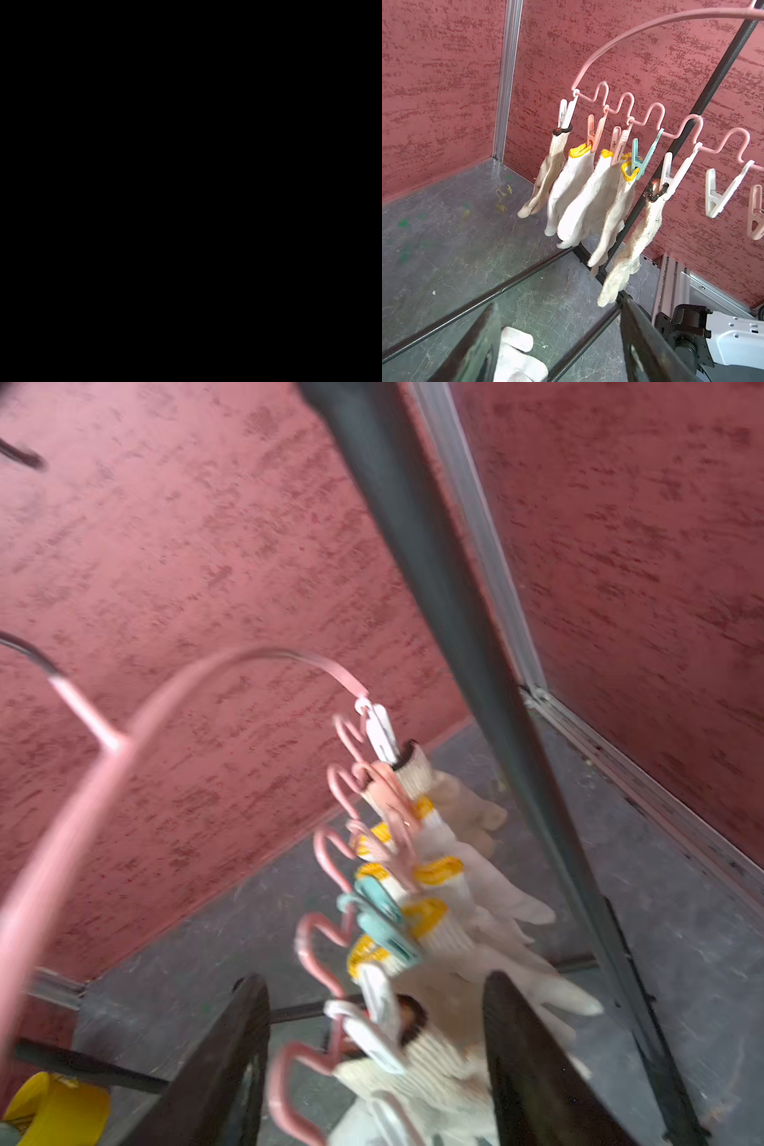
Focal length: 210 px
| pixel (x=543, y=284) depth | 522 millimetres |
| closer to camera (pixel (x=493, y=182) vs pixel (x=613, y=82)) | pixel (x=613, y=82) |
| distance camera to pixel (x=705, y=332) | 364 millimetres |
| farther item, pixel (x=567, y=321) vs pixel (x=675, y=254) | pixel (x=675, y=254) |
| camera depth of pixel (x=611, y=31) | 559 millimetres |
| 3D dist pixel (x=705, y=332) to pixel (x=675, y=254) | 382 millimetres |
